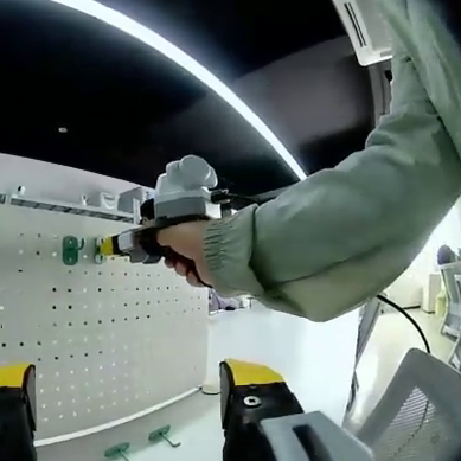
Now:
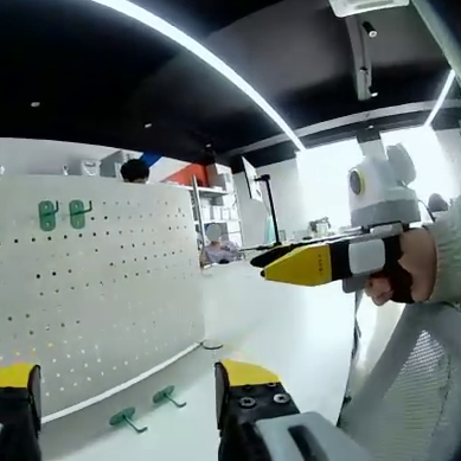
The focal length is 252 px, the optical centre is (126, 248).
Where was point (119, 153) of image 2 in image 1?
[138, 189]
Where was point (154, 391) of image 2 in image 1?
[150, 430]
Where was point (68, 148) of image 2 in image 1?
[88, 178]
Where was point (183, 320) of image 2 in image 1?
[186, 364]
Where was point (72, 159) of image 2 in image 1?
[92, 189]
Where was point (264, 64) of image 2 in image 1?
[287, 112]
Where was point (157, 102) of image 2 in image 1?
[180, 142]
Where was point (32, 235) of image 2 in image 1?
[54, 267]
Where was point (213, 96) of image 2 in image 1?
[235, 141]
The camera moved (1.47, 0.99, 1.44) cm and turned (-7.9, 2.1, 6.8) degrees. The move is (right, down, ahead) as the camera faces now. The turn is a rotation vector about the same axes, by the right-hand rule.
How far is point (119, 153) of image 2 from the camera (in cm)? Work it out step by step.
Match in image 1: (138, 189)
Lens distortion: too large to triangulate
Depth: about 313.7 cm
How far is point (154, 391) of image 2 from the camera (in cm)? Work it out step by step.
Match in image 1: (150, 430)
Lens distortion: too large to triangulate
Depth: about 38.1 cm
